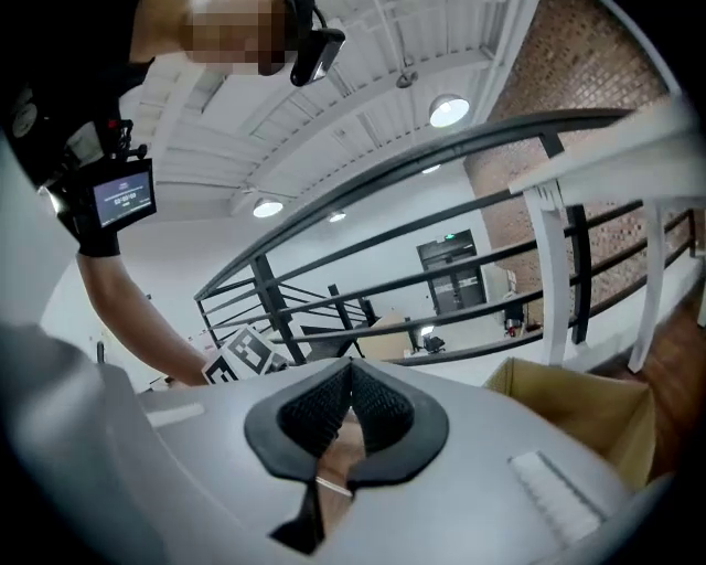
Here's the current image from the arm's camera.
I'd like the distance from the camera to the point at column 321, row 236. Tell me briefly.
I'd estimate 20.7 feet.

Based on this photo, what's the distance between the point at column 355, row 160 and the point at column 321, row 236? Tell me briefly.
Just about 10.6 feet.

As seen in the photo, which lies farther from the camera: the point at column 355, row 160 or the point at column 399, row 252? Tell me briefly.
The point at column 399, row 252 is farther.

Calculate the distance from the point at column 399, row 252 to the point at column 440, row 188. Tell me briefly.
Close to 8.0 feet.

